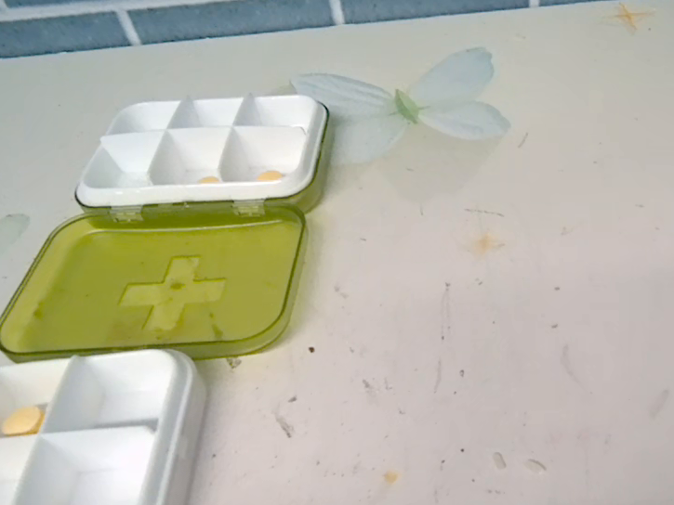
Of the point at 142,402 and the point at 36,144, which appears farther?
the point at 36,144

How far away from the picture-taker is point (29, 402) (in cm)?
22.6

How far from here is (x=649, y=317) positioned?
0.208 m

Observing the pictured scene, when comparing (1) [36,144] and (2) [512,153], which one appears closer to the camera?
(2) [512,153]

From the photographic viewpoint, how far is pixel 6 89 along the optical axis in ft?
1.363

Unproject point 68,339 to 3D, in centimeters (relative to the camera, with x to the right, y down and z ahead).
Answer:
(-8.9, 3.0, 24.8)

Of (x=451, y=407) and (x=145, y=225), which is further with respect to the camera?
(x=145, y=225)

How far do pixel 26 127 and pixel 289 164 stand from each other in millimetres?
165

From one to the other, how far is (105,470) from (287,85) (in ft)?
0.742

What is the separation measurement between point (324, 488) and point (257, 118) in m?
0.183

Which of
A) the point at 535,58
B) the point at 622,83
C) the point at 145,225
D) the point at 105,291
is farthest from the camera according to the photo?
the point at 535,58

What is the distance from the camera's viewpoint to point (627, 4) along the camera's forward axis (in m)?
0.377

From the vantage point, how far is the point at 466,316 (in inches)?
8.88

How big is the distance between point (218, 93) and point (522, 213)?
189 millimetres

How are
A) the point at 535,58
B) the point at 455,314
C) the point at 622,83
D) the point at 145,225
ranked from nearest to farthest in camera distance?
the point at 455,314 < the point at 145,225 < the point at 622,83 < the point at 535,58

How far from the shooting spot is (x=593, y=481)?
0.170m

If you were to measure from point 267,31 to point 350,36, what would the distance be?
7.6 cm

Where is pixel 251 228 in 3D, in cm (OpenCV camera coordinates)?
(-3.1, -0.7, 27.5)

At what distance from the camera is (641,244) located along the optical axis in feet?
0.767

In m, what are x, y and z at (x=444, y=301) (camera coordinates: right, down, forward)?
(0.041, 0.017, 0.233)

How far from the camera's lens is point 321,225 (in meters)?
0.278

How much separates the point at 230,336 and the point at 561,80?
8.46 inches

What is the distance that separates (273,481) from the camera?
19.5 centimetres
